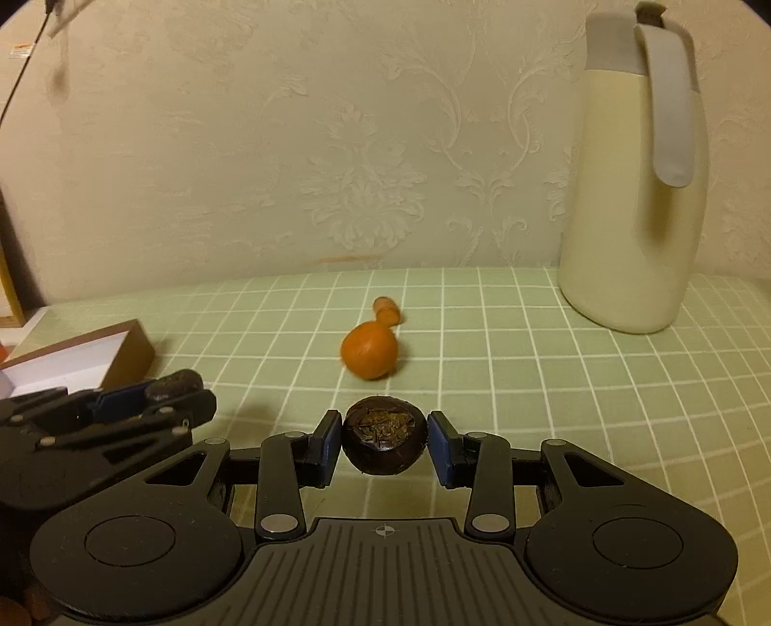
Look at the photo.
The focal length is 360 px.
> The orange at (370, 348) stays where it is. Does the tall cream thermos jug need to be moved left or right to reach it?
left
> To be placed on the orange at (370, 348), does the tall cream thermos jug have to go down or up in the frame?
down
> Is the orange at (370, 348) too wide for the fingers, given they open to 7 cm?
no
